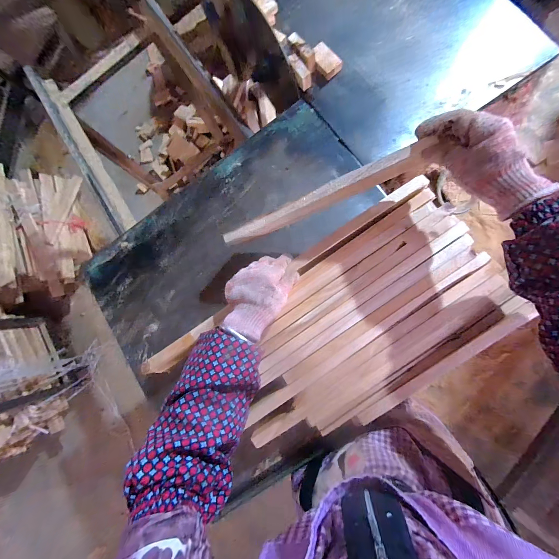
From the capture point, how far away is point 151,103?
1.533 metres

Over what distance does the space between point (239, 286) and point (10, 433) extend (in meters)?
1.281

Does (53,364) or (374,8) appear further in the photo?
(53,364)

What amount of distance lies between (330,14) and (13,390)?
1.613 m

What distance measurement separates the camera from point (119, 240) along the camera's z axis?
589 millimetres

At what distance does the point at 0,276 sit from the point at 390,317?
150.9cm

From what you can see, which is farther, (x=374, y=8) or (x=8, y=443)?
(x=8, y=443)

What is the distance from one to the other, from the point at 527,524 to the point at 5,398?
191.7 centimetres

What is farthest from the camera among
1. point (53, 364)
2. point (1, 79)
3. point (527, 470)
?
point (1, 79)

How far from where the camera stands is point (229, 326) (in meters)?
0.383

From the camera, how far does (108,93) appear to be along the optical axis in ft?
4.519

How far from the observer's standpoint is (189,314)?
54.1cm

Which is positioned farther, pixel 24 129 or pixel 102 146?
pixel 24 129

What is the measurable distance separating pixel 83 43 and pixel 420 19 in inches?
72.62

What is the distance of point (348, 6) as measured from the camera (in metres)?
0.556

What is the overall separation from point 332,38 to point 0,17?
1686mm

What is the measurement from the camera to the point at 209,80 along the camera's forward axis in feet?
2.143

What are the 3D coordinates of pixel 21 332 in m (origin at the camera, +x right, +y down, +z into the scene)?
(-1.153, 0.239, 1.174)

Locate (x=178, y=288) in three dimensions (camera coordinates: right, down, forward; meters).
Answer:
(-0.215, 0.018, 0.558)

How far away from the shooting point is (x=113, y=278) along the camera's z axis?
57.9 centimetres

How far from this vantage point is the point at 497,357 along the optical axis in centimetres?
108.2

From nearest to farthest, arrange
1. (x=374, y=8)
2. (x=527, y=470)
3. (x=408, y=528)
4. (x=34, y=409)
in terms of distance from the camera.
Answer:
1. (x=408, y=528)
2. (x=374, y=8)
3. (x=527, y=470)
4. (x=34, y=409)

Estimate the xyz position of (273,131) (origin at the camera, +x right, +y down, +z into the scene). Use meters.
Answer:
(-0.012, -0.313, 0.553)
